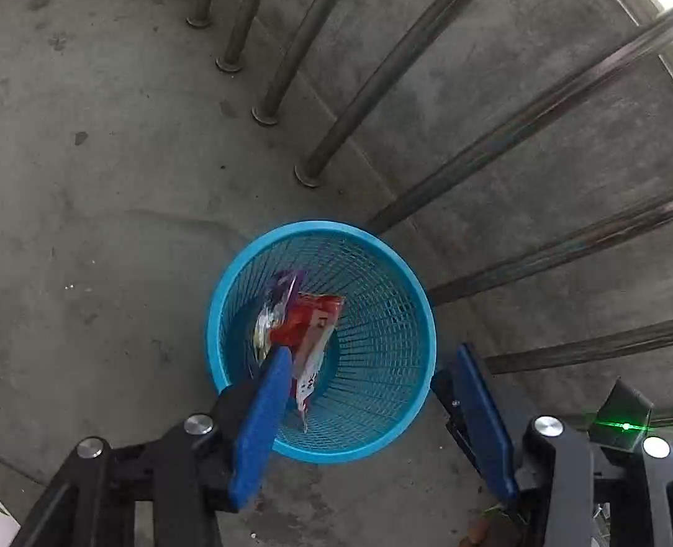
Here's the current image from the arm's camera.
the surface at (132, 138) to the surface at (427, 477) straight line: 82.3 centimeters
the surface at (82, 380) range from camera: 44.7 centimeters
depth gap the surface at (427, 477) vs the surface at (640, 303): 18.7 centimeters
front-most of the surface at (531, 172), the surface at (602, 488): the surface at (602, 488)
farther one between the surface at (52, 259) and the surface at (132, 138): the surface at (132, 138)
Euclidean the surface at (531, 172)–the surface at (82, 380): 72.7 centimeters
